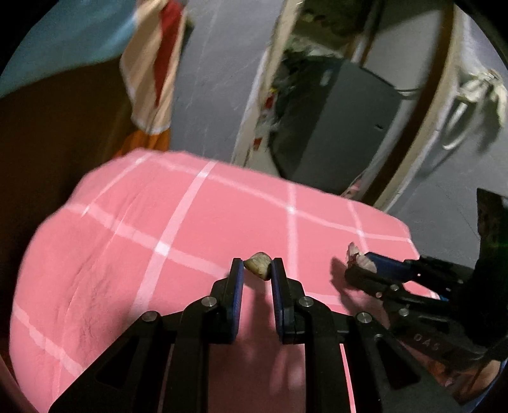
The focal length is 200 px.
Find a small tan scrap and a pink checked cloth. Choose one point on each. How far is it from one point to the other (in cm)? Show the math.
Small tan scrap: at (259, 269), depth ≈ 12.1 cm
Pink checked cloth: at (158, 222), depth ≈ 13.6 cm
Difference in the image plane ≈ 8.2 cm
Depth difference = 13.6 - 12.1 = 1.5 cm
Total distance = √(difference in the image plane² + depth difference²) = √(8.2² + 1.5²) = 8.3 cm
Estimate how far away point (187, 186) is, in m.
0.179
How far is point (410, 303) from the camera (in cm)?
9.0
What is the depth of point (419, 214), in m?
0.680
